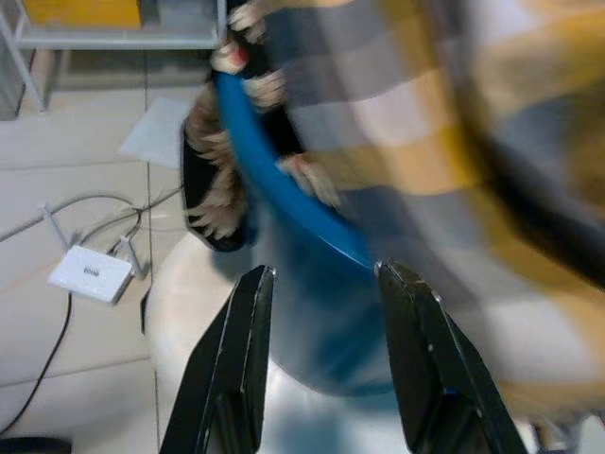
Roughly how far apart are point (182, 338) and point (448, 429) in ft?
1.43

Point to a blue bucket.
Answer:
(312, 285)

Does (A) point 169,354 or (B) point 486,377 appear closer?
(B) point 486,377

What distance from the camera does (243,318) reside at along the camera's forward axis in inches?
3.34

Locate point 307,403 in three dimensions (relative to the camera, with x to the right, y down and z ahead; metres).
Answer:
(0.003, 0.201, 0.438)

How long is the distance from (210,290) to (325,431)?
0.708ft

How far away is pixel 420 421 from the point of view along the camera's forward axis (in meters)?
0.08

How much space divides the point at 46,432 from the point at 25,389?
0.337 feet

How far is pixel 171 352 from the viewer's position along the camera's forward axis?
450 mm

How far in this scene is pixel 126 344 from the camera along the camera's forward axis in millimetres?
846

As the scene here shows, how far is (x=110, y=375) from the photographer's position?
31.86 inches

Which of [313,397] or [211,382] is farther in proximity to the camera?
[313,397]

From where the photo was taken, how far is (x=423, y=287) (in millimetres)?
92

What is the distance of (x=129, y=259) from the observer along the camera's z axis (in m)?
0.96

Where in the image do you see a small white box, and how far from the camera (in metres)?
[90, 274], 0.915 metres

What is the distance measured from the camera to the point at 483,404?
0.07 m

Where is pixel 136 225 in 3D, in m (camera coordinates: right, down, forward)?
(-0.448, -0.002, 1.025)

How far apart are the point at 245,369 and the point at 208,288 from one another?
0.44m

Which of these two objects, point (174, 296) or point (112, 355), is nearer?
point (174, 296)
